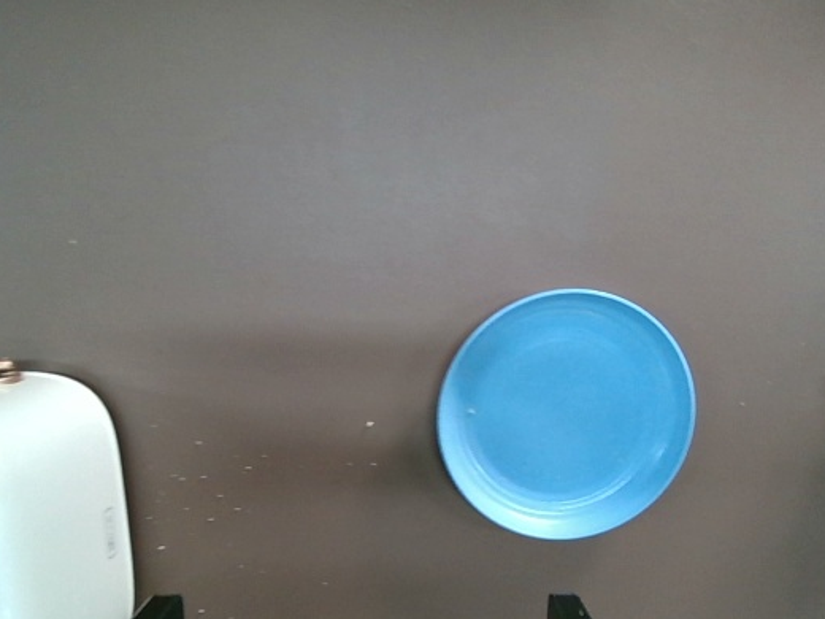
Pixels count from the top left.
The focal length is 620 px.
If air were blown at the white toaster from the photo's middle outward, which way would the white toaster be pushed, left or right?
=> Left.
Suppose the white toaster gets nudged to the right in the picture; would it end up more centred?
=> Yes.
